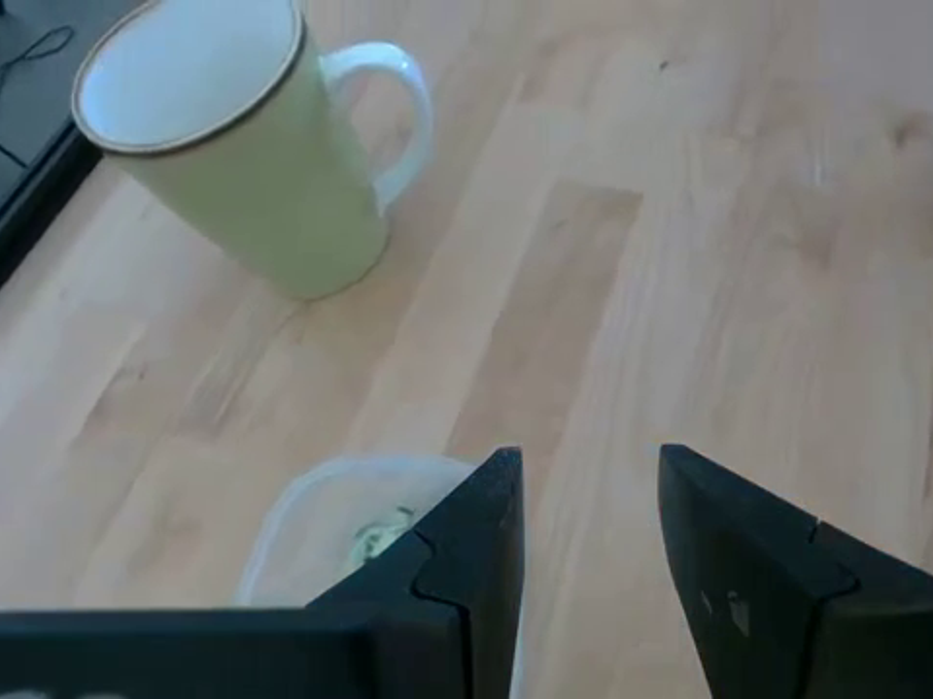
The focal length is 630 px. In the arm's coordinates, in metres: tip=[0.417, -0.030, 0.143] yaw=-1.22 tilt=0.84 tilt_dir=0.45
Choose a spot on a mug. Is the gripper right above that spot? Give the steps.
Mug: at (205, 84)
Going straight down, the gripper lands at: (602, 585)
Offset right in the picture ≈ -0.134 m
Offset up in the picture ≈ 0.162 m
Picture right, in the arm's axes = (cos(yaw), sin(yaw)) = (cos(-1.22), sin(-1.22)) = (0.344, -0.939)
Picture up, in the arm's axes = (-sin(yaw), cos(yaw)) = (0.939, 0.344)
Move = offset right × picture right + offset up × picture up = -0.134 × (0.344, -0.939) + 0.162 × (0.939, 0.344) = (0.106, 0.182) m
New position = tip + move = (0.417, -0.030) + (0.106, 0.182) = (0.523, 0.152) m
Length of the move = √(0.106² + 0.182²) = 0.211 m
Lined up (within 0.02 m)? 0.211 ≥ 0.02, so no
